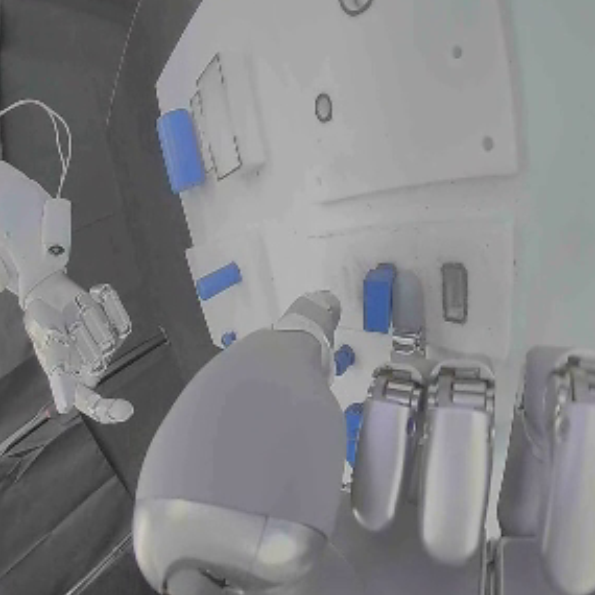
Operator: Which sits in front relative to the camera, the surface at 82,274 or the surface at 489,170?
Robot: Between the surface at 82,274 and the surface at 489,170, the one that comes first in depth is the surface at 489,170.
Operator: Can you tell how far the surface at 343,278 is from the camera?
Robot: The surface at 343,278 lies at roughly 16.8 centimeters from the camera.
Operator: In terms of depth, which comes first from the camera: the surface at 481,272 or the surface at 343,107?
Robot: Weighing the surface at 481,272 against the surface at 343,107 for camera distance, the nearer is the surface at 481,272.
